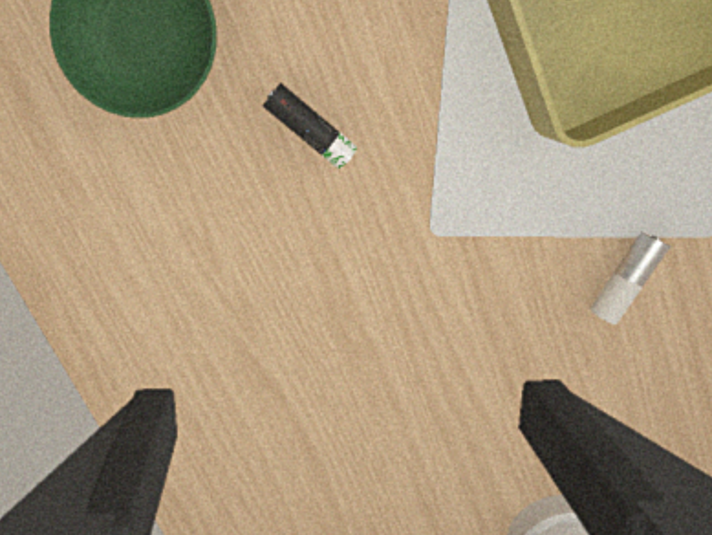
the battery seen at (310, 125) distance to camera = 0.363 metres
point (315, 61) distance to camera = 0.367 metres
point (321, 528) distance to camera = 0.527 metres
the bowl seen at (132, 30) distance to camera = 0.338 metres
point (694, 349) distance to camera = 0.496 metres
point (317, 283) distance to camera = 0.432 metres
point (656, 39) observed depth = 0.388 metres
point (387, 50) camera range = 0.371 metres
